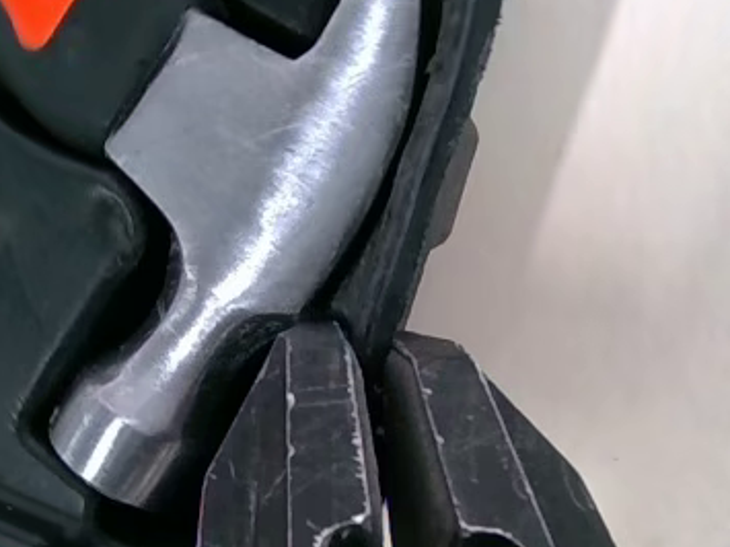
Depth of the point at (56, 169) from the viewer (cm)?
It's roughly 11.5 centimeters from the lens.
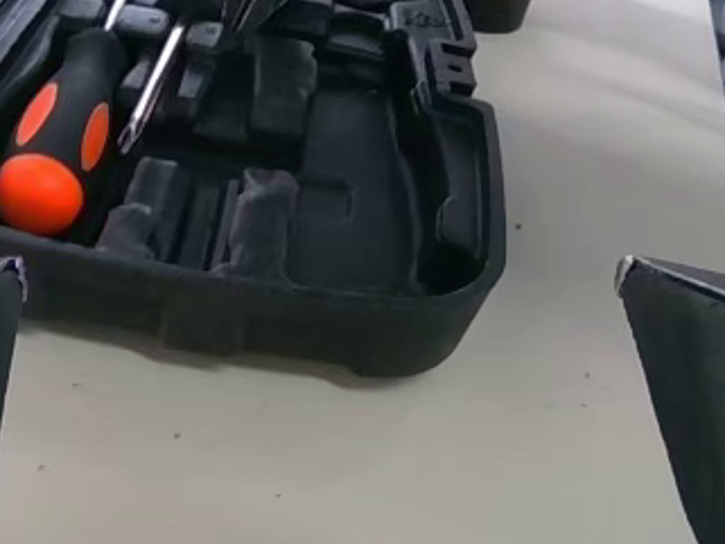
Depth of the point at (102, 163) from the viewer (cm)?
It's roughly 22.8 centimeters from the lens.
